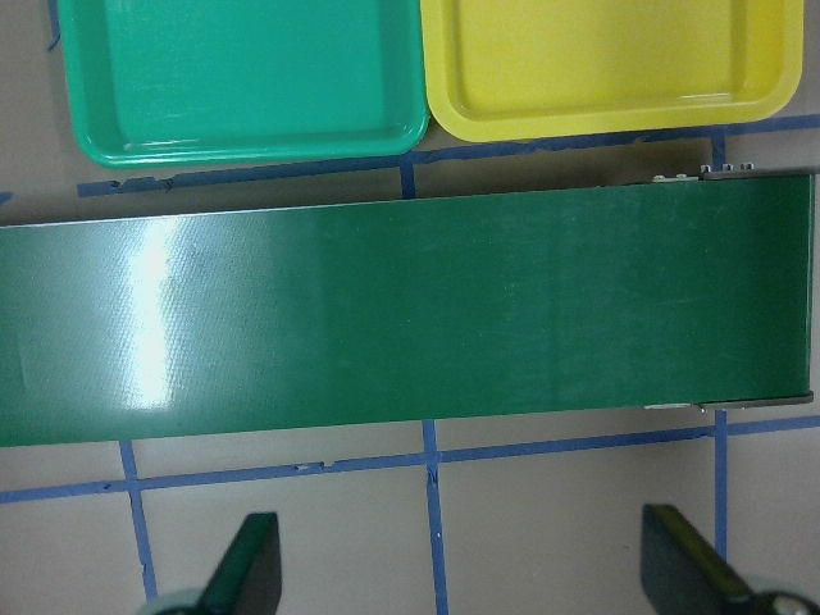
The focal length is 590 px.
> With respect to the gripper, is the green tray at (177, 82) located on the left or on the right? Answer in a sentence.
The lateral correction needed for the green tray at (177, 82) is to the left.
> Along the approach direction, how far is the green tray at (177, 82) past the fingertips? Answer in a sentence.
Depth-wise, along the approach, the green tray at (177, 82) lies in front of the fingers by 0.295 meters.
